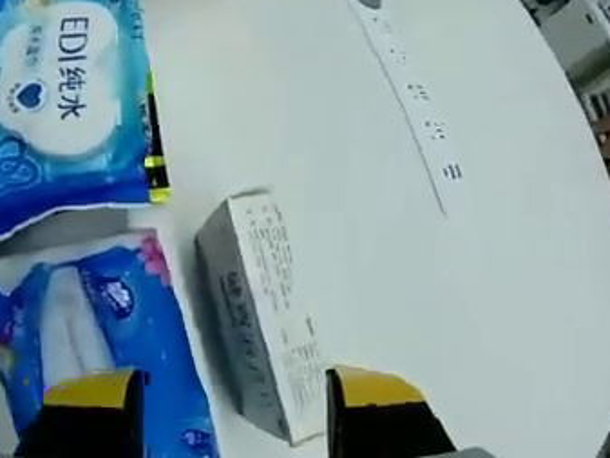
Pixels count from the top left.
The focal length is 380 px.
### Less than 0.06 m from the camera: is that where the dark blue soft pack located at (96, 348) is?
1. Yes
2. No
2. No

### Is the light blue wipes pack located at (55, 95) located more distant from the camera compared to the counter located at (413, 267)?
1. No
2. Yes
1. No

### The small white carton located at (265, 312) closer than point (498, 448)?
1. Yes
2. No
1. Yes

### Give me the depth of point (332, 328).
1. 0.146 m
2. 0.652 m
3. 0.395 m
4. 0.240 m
4. 0.240 m

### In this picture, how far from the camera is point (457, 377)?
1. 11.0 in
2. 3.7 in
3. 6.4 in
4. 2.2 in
1. 11.0 in

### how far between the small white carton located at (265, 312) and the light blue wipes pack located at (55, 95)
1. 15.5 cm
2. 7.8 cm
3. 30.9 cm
1. 15.5 cm

